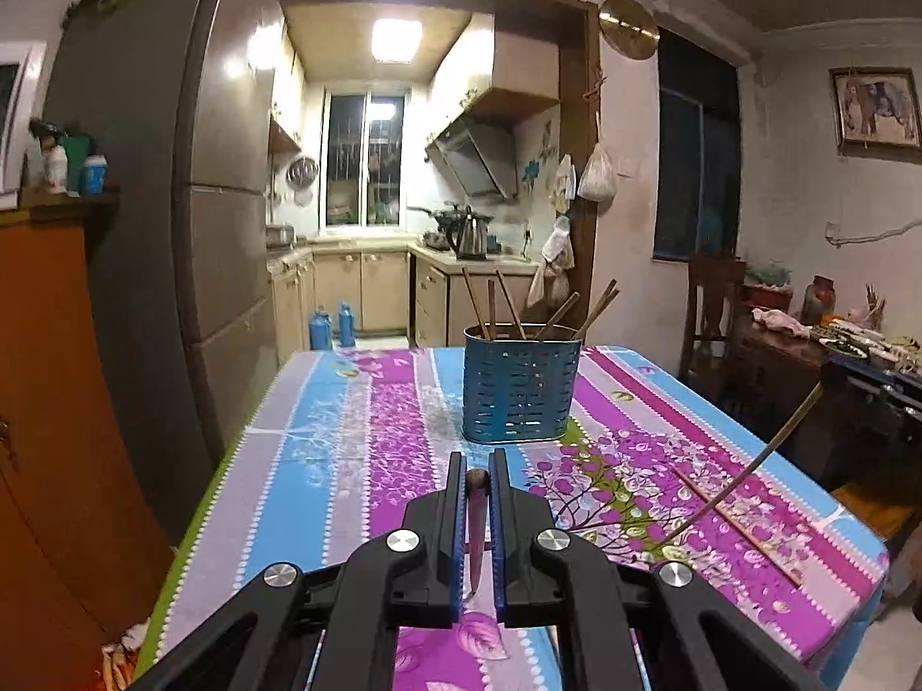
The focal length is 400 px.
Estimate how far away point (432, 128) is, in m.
2.784
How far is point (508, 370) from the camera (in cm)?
48.3
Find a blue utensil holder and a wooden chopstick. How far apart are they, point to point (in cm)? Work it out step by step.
Blue utensil holder: pixel (517, 385), depth ≈ 49.2 cm
Wooden chopstick: pixel (492, 332), depth ≈ 50.7 cm
Gap across the image ≈ 7.2 cm
Depth gap = 50.7 − 49.2 = 1.5 cm
Total distance = √(gap across the image² + depth gap²) = √(7.2² + 1.5²) = 7.4 cm
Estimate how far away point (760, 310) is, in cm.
129.4
